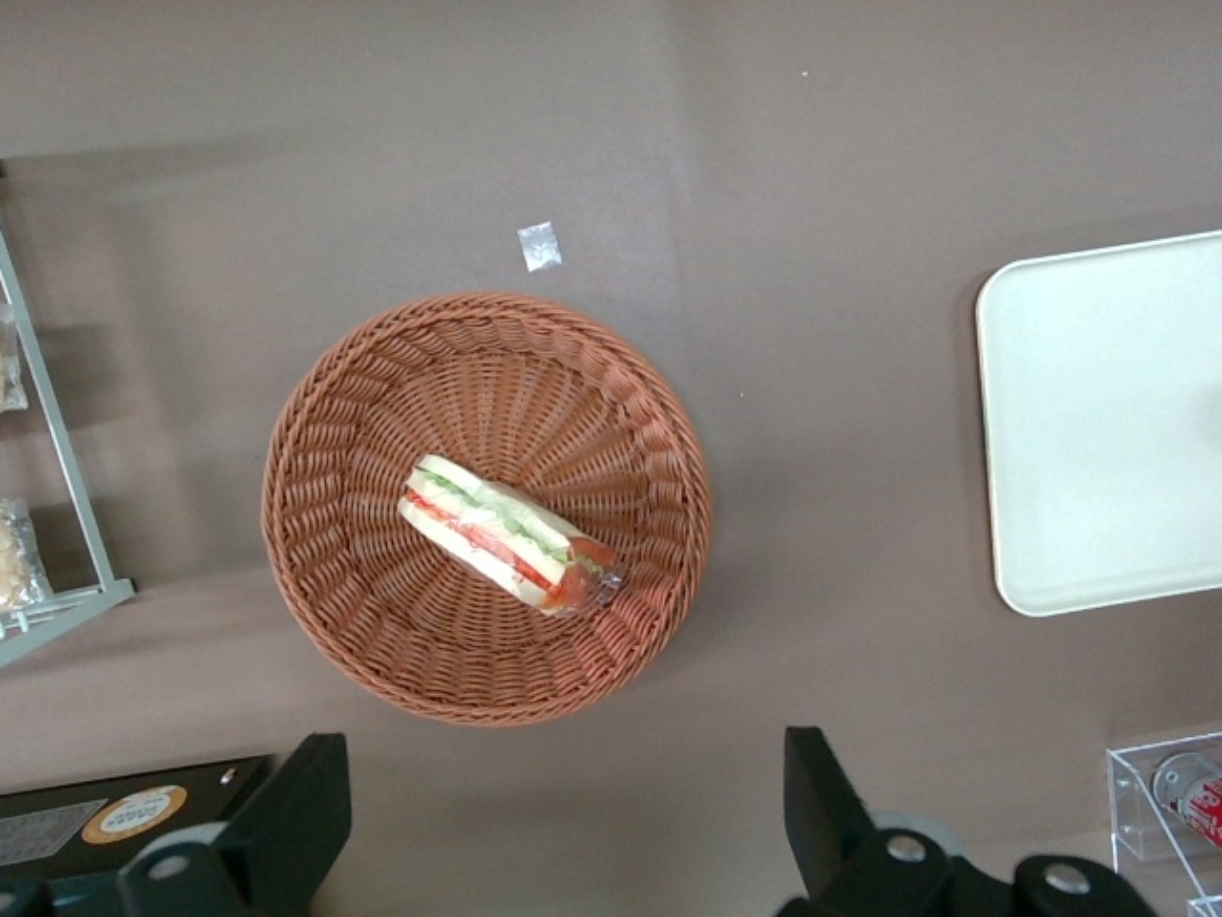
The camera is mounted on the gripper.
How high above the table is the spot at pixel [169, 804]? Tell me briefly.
Its height is 2.3 inches.

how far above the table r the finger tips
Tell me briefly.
The tips are 15.1 inches up.

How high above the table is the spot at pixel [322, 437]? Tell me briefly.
Its height is 1.4 inches.

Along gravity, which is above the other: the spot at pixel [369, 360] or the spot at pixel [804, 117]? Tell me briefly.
The spot at pixel [369, 360] is higher.

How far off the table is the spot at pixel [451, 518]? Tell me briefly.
It's 2.6 inches up.

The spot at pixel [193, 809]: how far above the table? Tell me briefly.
It's 2.7 inches up.

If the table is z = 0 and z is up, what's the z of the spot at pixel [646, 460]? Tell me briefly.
It's 0.8 inches up.

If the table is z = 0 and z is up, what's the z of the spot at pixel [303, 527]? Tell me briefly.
Its height is 1.5 inches.

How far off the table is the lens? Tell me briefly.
The camera is at 21.1 inches.

